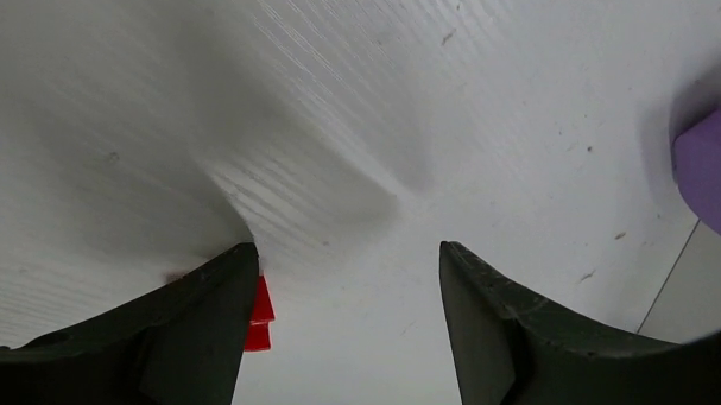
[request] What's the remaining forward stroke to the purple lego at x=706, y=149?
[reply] around 1.6 inches
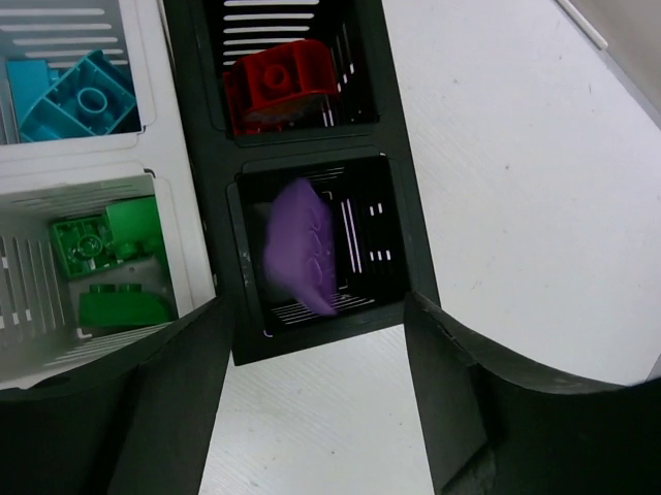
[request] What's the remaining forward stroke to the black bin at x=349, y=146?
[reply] around 3.4 inches
